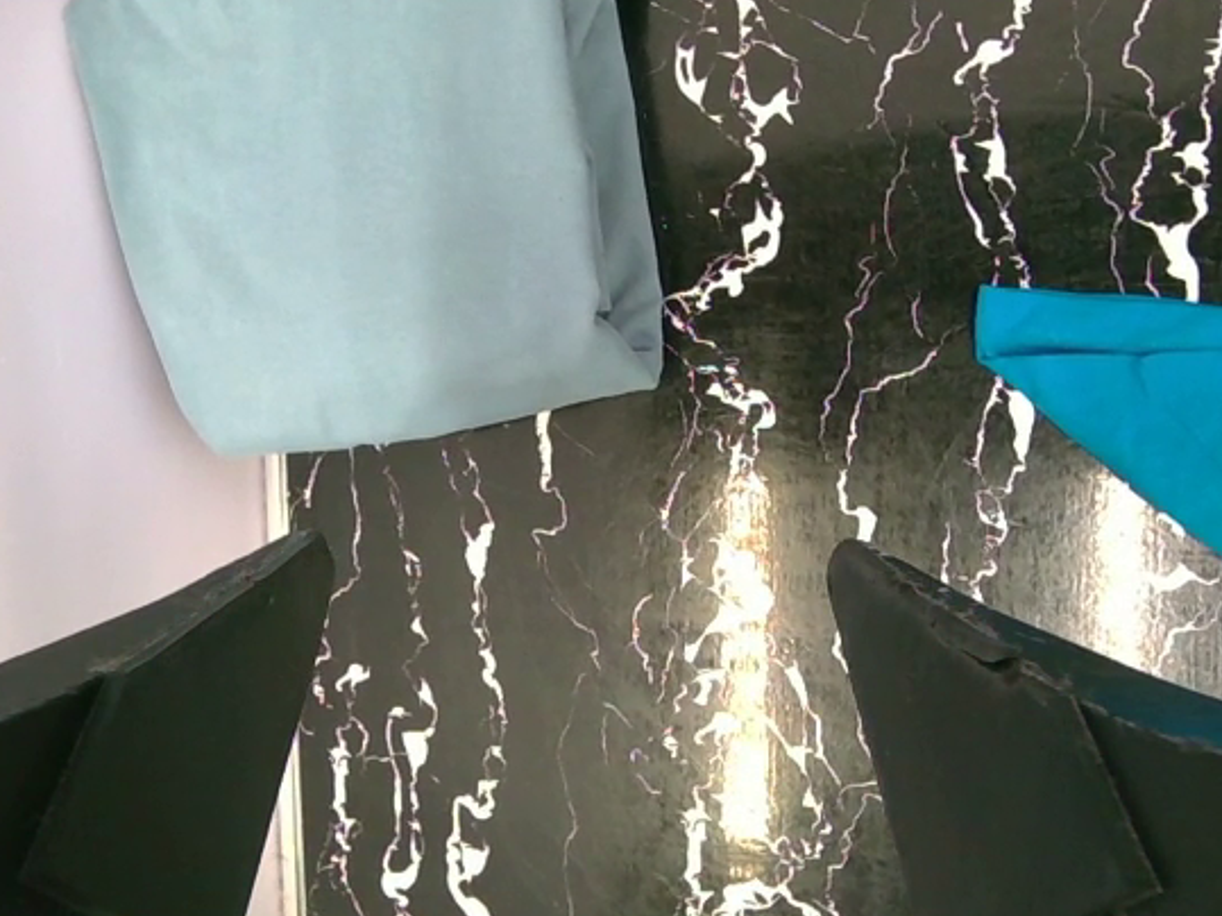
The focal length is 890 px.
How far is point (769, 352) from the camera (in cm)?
37.0
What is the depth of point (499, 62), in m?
0.330
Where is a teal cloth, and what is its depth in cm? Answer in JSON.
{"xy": [368, 132], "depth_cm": 35.4}
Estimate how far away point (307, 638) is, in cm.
14.0
